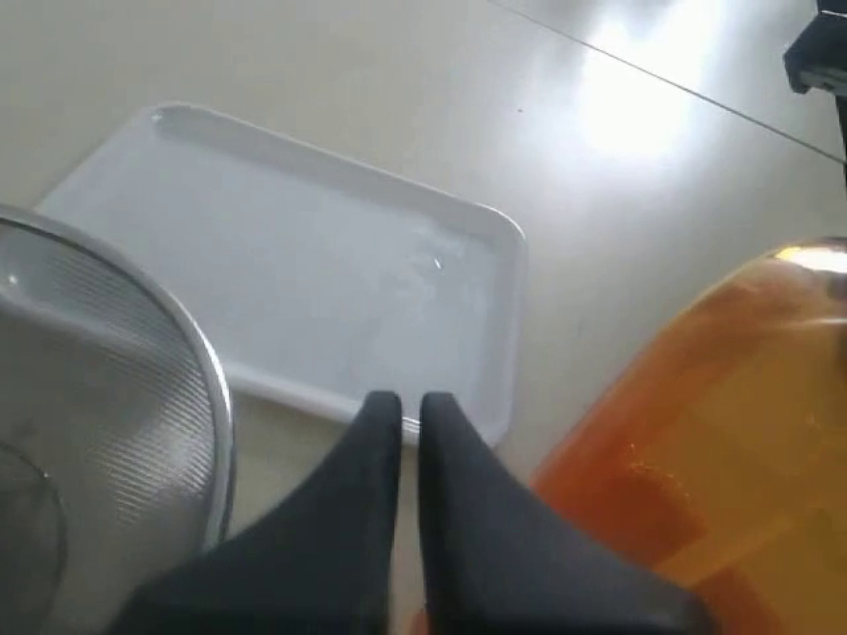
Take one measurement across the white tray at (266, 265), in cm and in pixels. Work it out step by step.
True span ≈ 26.8 cm
Edges: (53, 190), (517, 351)
Span in the image = √((517 - 53)² + (351 - 190)²) = 491 px
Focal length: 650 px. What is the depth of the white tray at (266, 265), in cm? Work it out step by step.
Distance = focal length · true span / span in the image = 650 · 26.8 / 491 = 35.5 cm
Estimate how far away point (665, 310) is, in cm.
41.9
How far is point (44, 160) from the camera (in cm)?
37.4
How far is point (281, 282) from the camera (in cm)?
34.9
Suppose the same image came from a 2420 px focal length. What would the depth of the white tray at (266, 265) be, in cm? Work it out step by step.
Distance = focal length · true span / span in the image = 2420 · 26.8 / 491 = 132.1 cm
